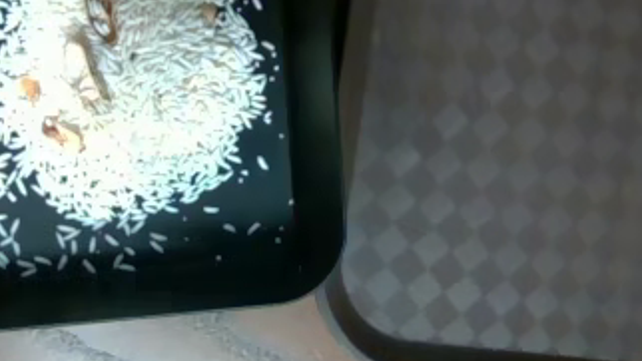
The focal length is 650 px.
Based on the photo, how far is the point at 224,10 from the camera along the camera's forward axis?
254 mm

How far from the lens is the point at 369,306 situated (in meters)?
0.275

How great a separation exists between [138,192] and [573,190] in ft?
0.607

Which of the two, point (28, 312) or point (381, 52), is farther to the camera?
point (381, 52)

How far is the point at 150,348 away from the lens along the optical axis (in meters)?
0.257

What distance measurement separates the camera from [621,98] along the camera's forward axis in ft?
0.974

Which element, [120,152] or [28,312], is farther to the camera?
[120,152]

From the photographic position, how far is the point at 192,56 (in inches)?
9.87

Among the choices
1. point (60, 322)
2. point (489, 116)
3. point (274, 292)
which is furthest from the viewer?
point (489, 116)

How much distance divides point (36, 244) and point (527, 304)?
208 mm

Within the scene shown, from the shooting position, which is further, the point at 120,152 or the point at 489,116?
the point at 489,116

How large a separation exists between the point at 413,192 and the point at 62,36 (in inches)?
6.07

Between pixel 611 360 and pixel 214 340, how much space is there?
17.6cm

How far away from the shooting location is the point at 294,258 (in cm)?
25.6

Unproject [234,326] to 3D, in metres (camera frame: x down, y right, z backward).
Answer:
(0.060, -0.036, -0.264)

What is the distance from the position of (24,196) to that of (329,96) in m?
0.123

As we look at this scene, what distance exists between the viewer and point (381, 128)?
0.273m

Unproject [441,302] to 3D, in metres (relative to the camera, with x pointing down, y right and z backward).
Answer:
(0.052, 0.050, -0.283)

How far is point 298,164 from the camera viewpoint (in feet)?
0.854

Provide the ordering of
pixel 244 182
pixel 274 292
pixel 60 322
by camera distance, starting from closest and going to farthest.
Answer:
pixel 60 322
pixel 274 292
pixel 244 182

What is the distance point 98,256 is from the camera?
24.7 centimetres

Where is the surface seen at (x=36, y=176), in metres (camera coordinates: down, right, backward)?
(-0.002, -0.110, -0.240)

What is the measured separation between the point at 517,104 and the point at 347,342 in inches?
4.82
